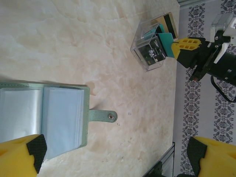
[request] how do i move the hand so it points straight at the teal credit card located at 165,41, left/right and up/down
(Unit: centimeters) Use a full sentence.
[reply] To center the teal credit card located at 165,41 on the tool axis, the gripper moves 12.5 centimetres right and 2.1 centimetres up.
[request] How far forward until the jaws are level with the teal credit card located at 165,41 in centimeters? Use a full sentence.
[reply] The forward offset of the teal credit card located at 165,41 from the gripper's fingertips along the tool axis is 31.7 centimetres.
